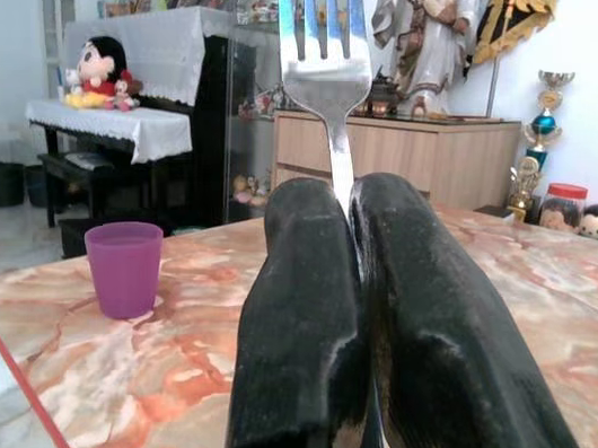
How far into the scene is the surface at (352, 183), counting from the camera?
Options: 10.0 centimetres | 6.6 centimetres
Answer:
10.0 centimetres
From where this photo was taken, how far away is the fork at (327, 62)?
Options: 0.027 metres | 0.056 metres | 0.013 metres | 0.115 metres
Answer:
0.115 metres
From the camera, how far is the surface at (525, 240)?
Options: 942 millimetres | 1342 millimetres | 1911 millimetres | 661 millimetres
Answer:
942 millimetres
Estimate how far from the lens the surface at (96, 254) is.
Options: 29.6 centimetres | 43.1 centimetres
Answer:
43.1 centimetres
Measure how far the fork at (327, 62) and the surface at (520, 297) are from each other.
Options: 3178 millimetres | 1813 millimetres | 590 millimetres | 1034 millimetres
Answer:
590 millimetres
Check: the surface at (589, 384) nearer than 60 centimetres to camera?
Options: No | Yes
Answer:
Yes
